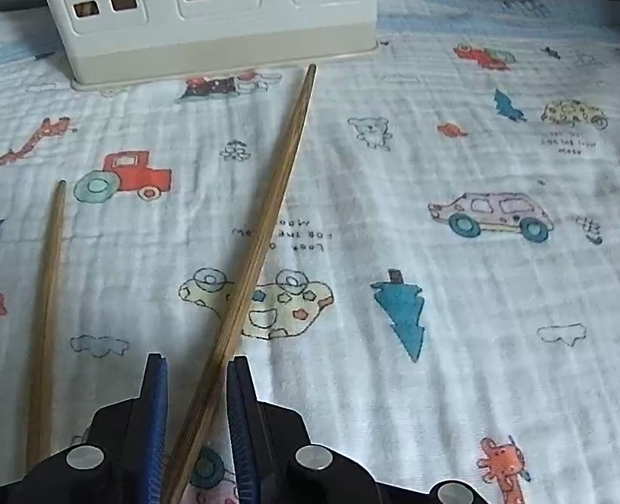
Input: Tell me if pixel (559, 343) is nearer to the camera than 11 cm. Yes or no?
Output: No.
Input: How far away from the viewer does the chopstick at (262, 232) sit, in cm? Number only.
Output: 17.2
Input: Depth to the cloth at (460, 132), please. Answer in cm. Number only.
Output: 22.1
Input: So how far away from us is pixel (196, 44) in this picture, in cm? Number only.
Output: 23.6
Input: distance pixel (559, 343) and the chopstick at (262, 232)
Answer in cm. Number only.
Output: 11.8
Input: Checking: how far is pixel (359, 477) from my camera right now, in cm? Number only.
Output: 7.5
